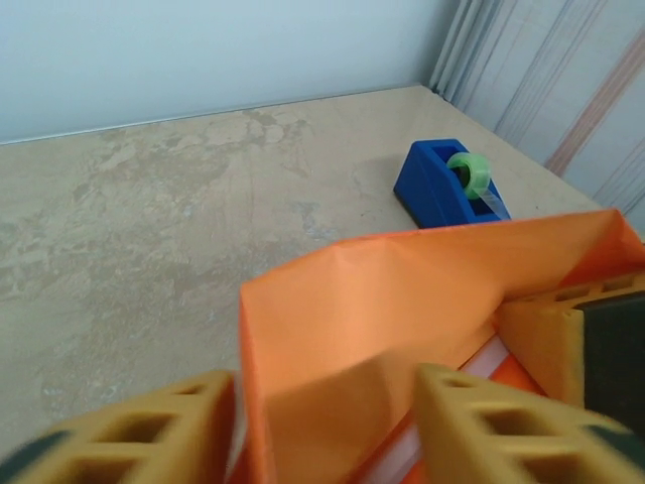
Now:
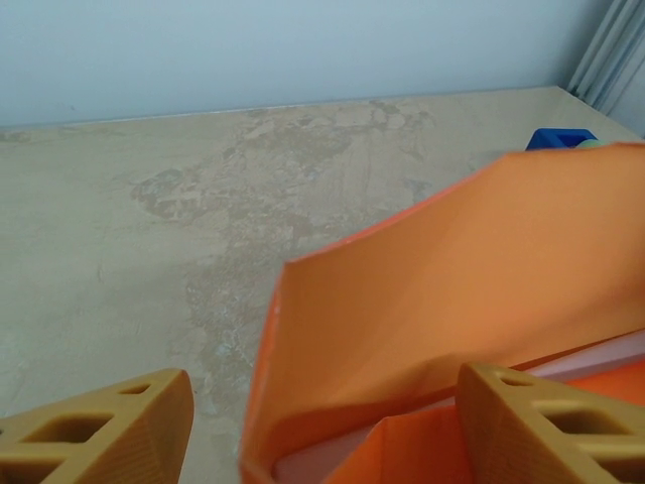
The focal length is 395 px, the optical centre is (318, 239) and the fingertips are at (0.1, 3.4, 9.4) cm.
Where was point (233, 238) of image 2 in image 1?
[99, 307]
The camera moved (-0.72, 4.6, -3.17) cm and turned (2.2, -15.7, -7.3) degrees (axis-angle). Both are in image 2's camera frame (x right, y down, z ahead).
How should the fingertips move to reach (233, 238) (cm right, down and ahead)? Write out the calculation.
In image 1: (99, 307)
Lens distortion: small
Corrected for the turn = (99, 307) rotated by (-2.2, 15.7, 7.3) degrees = (217, 296)
Disparity in y = 296 − 238 = 58 px
Pixels from centre = 296 − 239 = 57 px
Depth = (focal length × move down − pixels from centre × move ahead) / disparity = (395 × 4.6 − 57 × (-3.17)) / 58 = (1817 − (-180.69)) / 58 = 1997.69 / 58 = 34.4 cm
Right of the camera = (x − centre x) × depth / focal length = (233 − 318) × 34.4 / 395 = -7.4 cm
Down from the camera = (y − centre y) × depth / focal length = (238 − 239) × 34.4 / 395 = -0.1 cm
Offset = (right, down, depth) − fingertips = (-7.4, -0.1, 34.4) − (0.1, 3.4, 9.4) = (-7.5, -3.5, 25.0) cm
Would closing now pinch that exact spot? no
